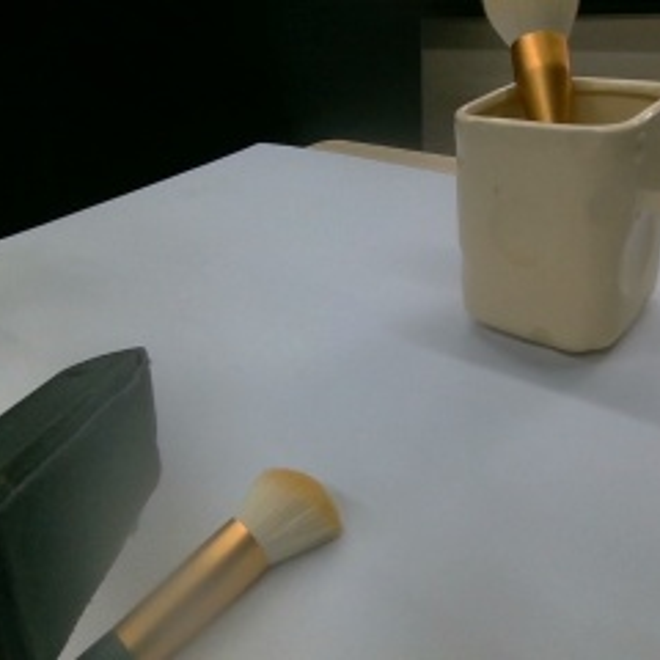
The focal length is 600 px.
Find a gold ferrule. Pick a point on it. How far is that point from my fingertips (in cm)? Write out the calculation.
Where the fingertips would meet: pixel (433, 363), depth ~ 11.2 cm
Gold ferrule: pixel (224, 567), depth ~ 18.7 cm
Ahead = object depth - fingertip depth = 18.7 - 11.2 = 7.5 cm
Right of the fingertips ~ -6.0 cm
Down from the fingertips ~ 6.9 cm
Straight-line distance = sqrt(ahead**2 + right**2 + down**2) = sqrt(7.5**2 + (-6.0)**2 + 6.9**2) = 11.8 cm
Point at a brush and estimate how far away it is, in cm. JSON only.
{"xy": [284, 523], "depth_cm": 19.7}
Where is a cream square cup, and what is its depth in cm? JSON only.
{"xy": [565, 185], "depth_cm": 23.7}
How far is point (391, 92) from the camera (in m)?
1.403
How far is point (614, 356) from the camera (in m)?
0.282
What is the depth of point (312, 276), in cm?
38.4
